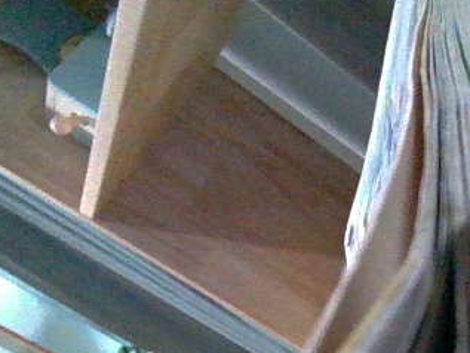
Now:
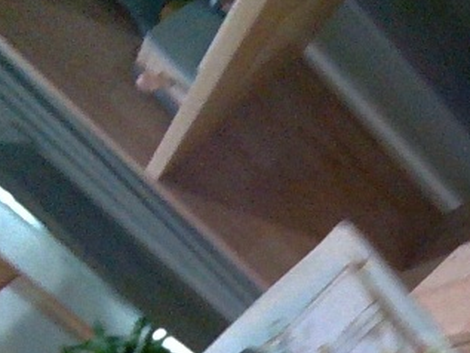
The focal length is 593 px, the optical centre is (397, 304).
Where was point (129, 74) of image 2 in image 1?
[43, 120]
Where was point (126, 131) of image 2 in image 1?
[52, 176]
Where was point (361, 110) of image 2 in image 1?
[287, 110]
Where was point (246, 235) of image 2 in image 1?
[193, 256]
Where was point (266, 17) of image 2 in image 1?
[148, 48]
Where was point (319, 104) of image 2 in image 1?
[243, 112]
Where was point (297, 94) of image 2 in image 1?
[219, 106]
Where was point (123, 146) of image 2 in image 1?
[52, 191]
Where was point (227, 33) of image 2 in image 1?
[113, 72]
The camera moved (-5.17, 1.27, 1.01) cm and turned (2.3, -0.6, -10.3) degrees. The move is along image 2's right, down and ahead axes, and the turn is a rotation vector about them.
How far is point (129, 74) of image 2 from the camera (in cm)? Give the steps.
Same point in image 1: (43, 120)
Lens distortion: too large to triangulate
Depth ≈ 74.0 cm
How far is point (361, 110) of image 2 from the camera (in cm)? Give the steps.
Same point in image 1: (287, 110)
Lens distortion: small
Without the rotation = (287, 110) rotated by (-2.3, 0.6, 10.3) degrees = (329, 121)
Parallax in x = 329 − 361 = -32 px
Pixels from centre = 329 − 397 = -68 px
Depth = (focal length × move right − pixels from centre × move ahead) / parallax = (593 × (-5.17) − (-68) × 1.01) / (-32) = (-3065.81 − (-68.68)) / (-32) = -2997.13 / (-32) = 93.7 cm
